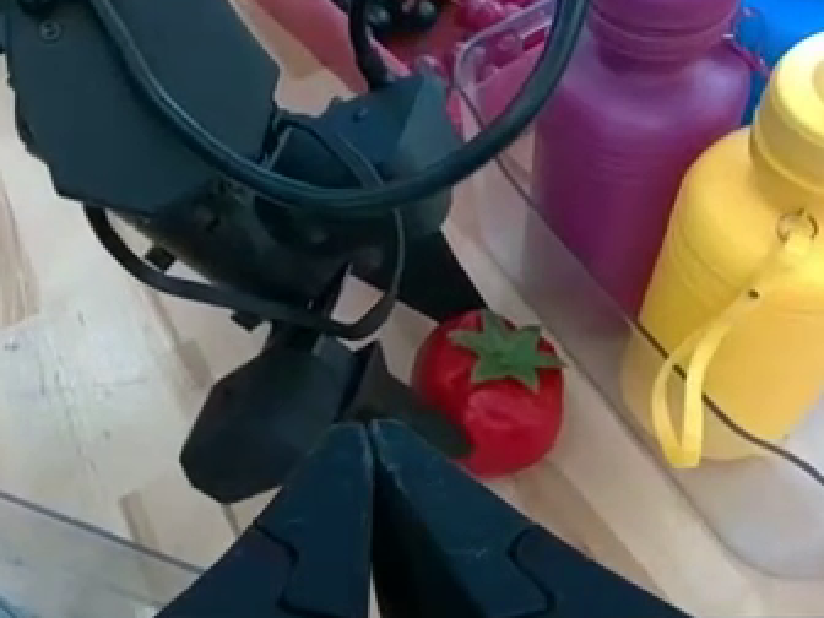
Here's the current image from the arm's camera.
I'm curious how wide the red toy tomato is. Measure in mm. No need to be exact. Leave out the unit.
51

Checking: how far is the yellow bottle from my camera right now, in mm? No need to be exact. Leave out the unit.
228

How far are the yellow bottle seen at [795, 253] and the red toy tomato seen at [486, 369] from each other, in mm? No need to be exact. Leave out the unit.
119

